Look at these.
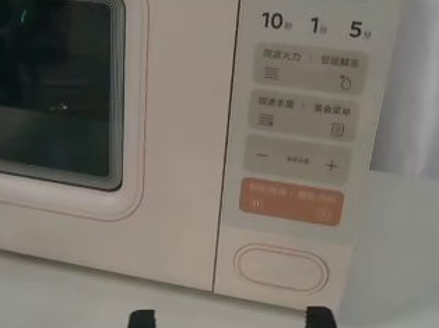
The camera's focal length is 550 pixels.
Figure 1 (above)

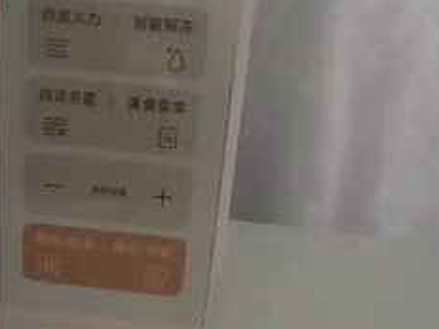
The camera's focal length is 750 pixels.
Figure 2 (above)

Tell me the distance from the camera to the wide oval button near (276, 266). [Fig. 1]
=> Approximately 13.2 inches.
